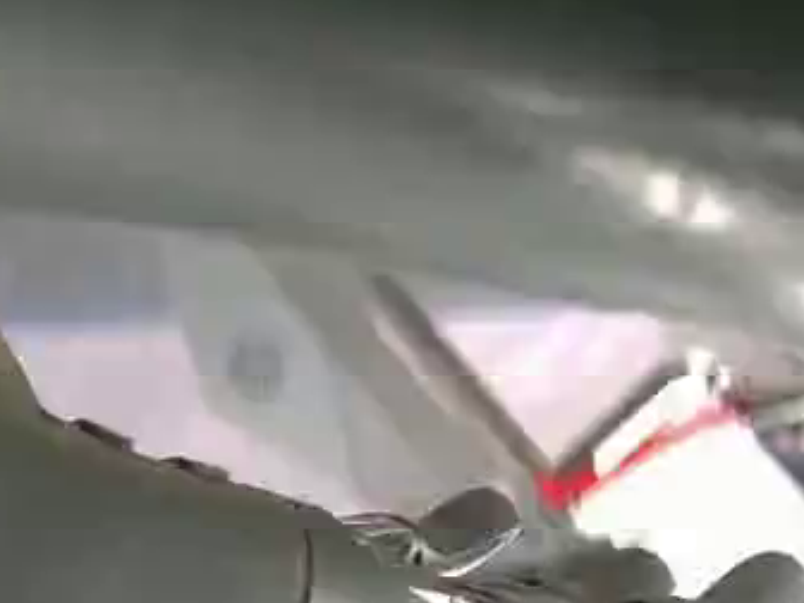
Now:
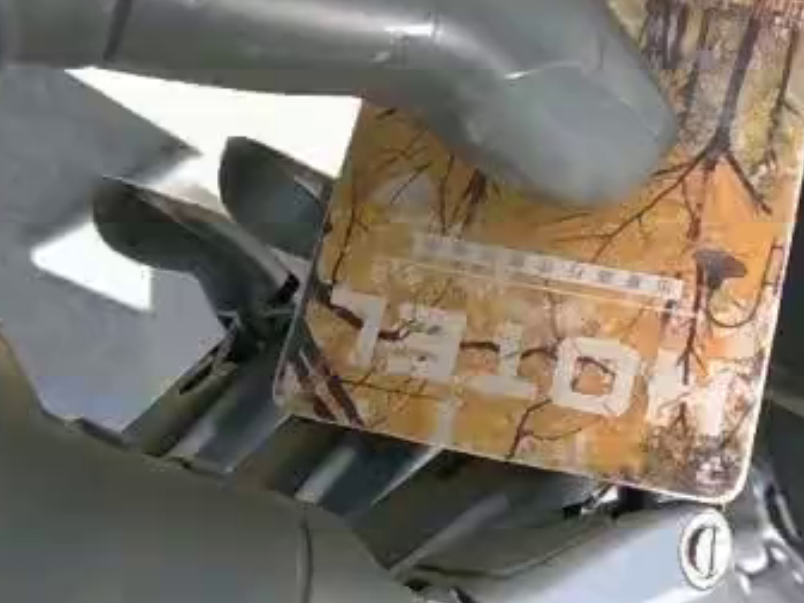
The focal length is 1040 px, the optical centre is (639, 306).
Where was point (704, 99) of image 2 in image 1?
out of view
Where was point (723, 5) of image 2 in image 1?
out of view
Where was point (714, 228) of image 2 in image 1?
out of view
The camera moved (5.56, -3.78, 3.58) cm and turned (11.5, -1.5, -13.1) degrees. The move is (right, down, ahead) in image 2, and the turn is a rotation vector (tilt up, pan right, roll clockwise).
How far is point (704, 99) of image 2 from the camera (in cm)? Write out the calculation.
In image 1: out of view, so can't triangulate
Estimated depth ≈ 12.1 cm
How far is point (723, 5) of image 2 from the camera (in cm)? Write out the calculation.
In image 1: out of view, so can't triangulate
Estimated depth ≈ 12.3 cm
